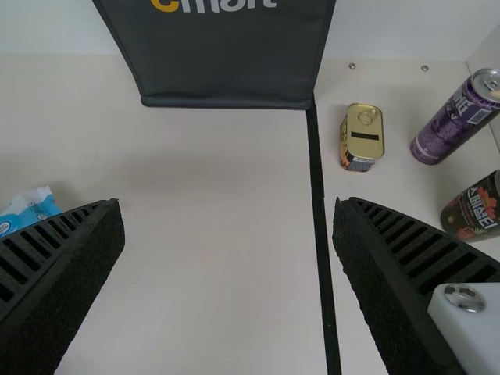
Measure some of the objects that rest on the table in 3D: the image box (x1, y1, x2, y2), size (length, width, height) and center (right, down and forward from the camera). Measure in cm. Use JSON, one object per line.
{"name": "small gold can", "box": [340, 103, 384, 172], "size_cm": [10.5, 6.1, 4.7], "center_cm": [17.2, -7.5, 48.7]}

